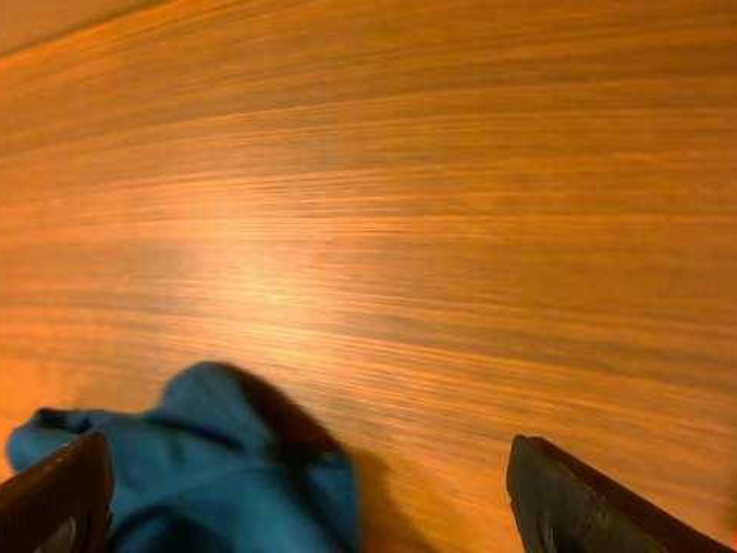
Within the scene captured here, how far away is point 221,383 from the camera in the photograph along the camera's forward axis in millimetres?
291

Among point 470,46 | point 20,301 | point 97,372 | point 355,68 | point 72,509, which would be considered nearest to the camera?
point 72,509

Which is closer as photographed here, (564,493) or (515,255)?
(564,493)

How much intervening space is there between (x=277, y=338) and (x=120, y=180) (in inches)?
7.20

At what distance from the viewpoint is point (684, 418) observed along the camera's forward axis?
0.210m

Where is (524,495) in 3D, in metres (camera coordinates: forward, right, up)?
(0.092, 0.028, -0.039)

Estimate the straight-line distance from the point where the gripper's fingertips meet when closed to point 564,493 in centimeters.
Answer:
4.2

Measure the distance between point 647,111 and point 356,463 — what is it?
0.702ft

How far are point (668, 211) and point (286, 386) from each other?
0.205 meters

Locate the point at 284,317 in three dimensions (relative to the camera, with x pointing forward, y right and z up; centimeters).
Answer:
(28.9, -4.9, -2.4)

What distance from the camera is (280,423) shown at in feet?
0.934

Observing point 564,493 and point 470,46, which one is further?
point 470,46

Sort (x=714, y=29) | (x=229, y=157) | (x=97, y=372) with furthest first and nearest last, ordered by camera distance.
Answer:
(x=97, y=372)
(x=229, y=157)
(x=714, y=29)

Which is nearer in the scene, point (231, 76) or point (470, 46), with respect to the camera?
point (470, 46)

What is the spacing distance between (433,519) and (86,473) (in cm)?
20.3

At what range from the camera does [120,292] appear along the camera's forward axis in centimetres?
34.7

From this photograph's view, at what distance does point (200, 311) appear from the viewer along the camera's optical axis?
12.40 inches

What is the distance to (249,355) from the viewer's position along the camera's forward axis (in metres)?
0.297

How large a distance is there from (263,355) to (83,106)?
26.4 cm

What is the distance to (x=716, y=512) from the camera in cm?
20.3

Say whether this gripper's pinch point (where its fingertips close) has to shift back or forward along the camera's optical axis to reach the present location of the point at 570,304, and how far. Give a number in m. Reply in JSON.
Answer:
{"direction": "forward", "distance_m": 0.135}

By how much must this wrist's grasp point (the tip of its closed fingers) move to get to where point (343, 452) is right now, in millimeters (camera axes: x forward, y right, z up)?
(173, -5, -60)

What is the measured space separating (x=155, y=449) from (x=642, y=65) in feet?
1.036

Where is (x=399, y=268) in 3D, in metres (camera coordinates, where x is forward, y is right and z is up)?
(0.262, 0.016, 0.004)

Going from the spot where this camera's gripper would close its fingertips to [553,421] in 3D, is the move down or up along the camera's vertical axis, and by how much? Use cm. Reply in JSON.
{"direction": "down", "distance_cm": 3.0}

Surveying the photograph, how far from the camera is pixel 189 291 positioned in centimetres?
32.0

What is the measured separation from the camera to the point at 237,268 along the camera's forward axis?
12.02 inches
